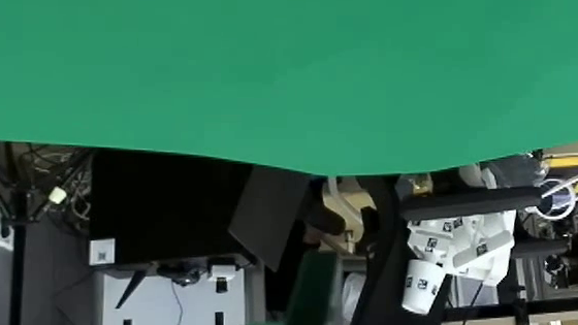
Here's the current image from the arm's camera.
Of the two, the point at x=23, y=60 and the point at x=320, y=323, the farther is the point at x=23, y=60.
Relative to the camera, the point at x=387, y=262 sits at a depth of 1.63 metres.
The distance from the camera to the point at x=157, y=318 comes out to 2.75 metres.
Relative to the camera, the point at x=518, y=71 sits at a depth of 0.54 metres.
In this image, the depth of the point at x=162, y=322 is roughly 2.74 metres.
The point at x=8, y=256 has a depth from the camera of 2.86 metres.
